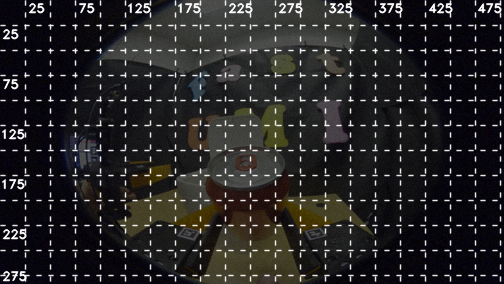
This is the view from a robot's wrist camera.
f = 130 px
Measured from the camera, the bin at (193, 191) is 221 millimetres away.
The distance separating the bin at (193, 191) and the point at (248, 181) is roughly 202 millimetres.
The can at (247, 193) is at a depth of 76 millimetres.
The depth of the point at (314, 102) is 673 millimetres.
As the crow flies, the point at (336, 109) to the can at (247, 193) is 773 millimetres.
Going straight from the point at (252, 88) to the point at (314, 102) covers 449 millimetres.
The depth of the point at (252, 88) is 829 millimetres.
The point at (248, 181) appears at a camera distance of 80 millimetres.
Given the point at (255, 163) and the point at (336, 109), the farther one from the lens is the point at (336, 109).
